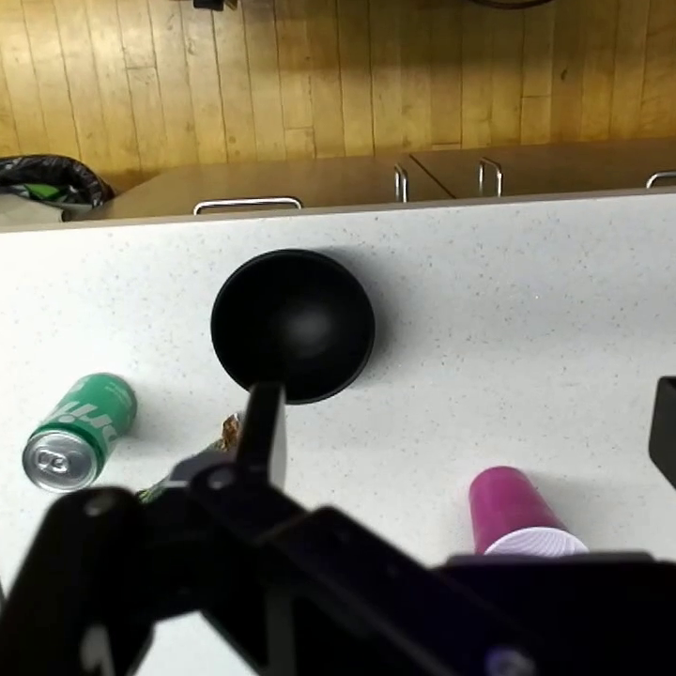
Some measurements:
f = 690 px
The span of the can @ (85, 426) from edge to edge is 5.5 centimeters.
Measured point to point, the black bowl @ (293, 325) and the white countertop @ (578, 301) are 23.7 centimeters apart.
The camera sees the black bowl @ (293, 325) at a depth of 56.4 centimeters.
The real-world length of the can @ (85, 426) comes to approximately 10.8 centimeters.
